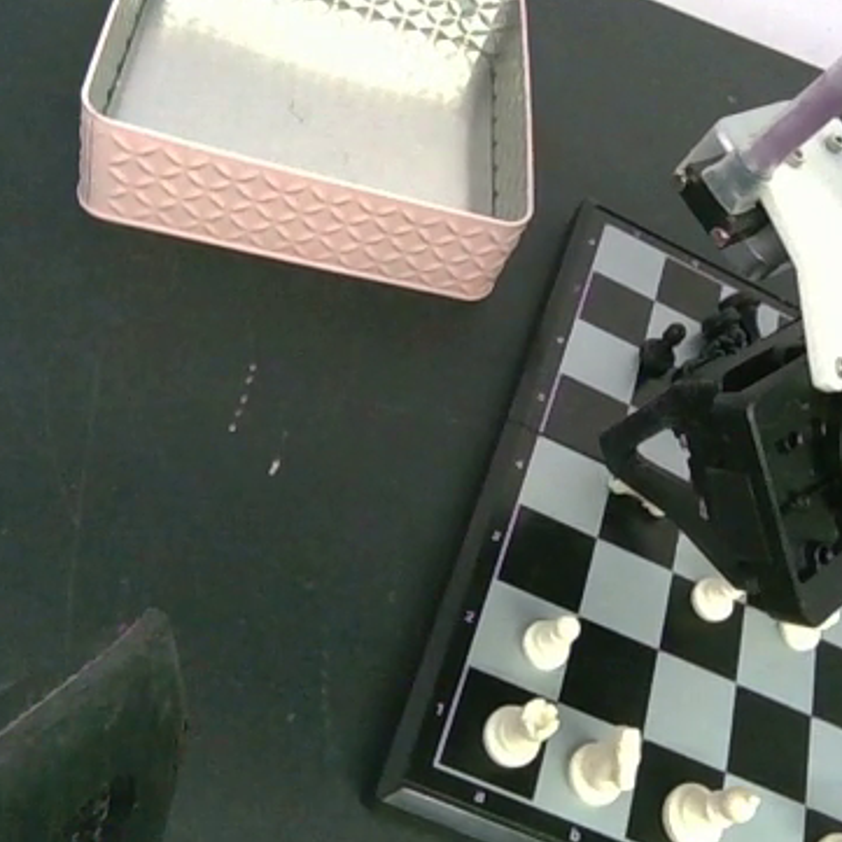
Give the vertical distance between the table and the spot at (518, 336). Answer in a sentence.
It's 0 cm up.
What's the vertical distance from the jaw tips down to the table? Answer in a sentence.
The tips are 20 cm up.
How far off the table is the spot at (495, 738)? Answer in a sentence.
Its height is 2 cm.
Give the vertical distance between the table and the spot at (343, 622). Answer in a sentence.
It's 0 cm up.
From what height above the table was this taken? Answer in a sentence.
It's 29 cm up.
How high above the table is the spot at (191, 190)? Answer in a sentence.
Its height is 3 cm.
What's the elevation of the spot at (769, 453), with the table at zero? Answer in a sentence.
Its height is 13 cm.
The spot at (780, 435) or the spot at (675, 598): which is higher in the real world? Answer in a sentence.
The spot at (780, 435) is higher.
